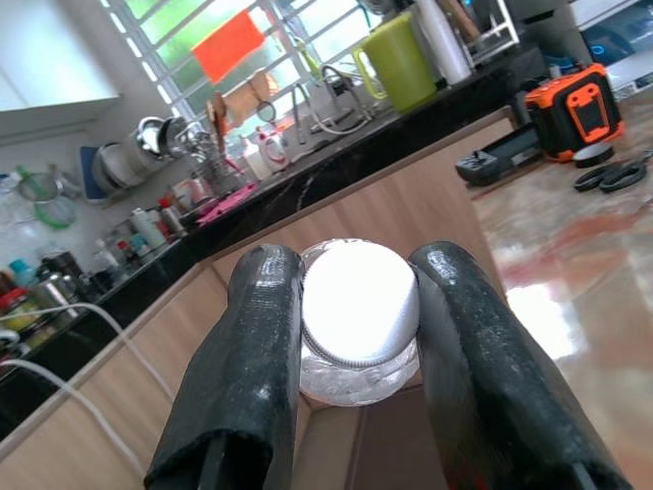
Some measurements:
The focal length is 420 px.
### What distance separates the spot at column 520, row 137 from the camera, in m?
About 0.57 meters.

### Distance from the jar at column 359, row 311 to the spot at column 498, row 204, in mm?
Approximately 482 millimeters.

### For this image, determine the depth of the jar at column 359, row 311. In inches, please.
Looks like 3 inches.

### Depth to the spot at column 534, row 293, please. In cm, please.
Around 32 centimeters.

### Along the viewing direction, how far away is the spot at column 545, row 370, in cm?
That's 6 centimeters.

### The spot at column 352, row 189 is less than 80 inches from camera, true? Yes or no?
Yes.

